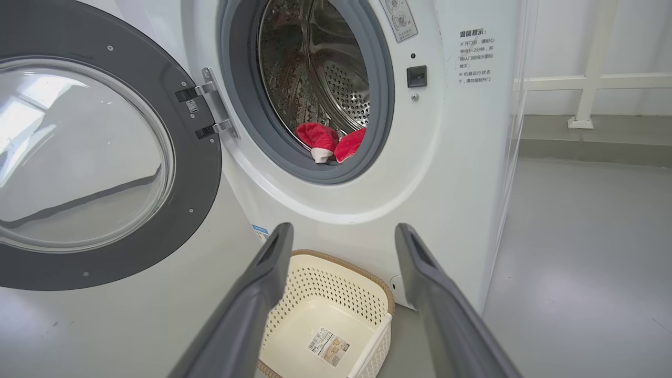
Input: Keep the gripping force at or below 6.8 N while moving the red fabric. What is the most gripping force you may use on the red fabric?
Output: 6.8 N
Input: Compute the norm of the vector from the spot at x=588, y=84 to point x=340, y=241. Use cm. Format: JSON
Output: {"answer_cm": 97.2}
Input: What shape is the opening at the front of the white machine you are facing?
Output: Round
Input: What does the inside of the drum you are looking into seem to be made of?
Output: It seems to be made of shiny perforated metal.
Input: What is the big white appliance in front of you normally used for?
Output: Washing clothes
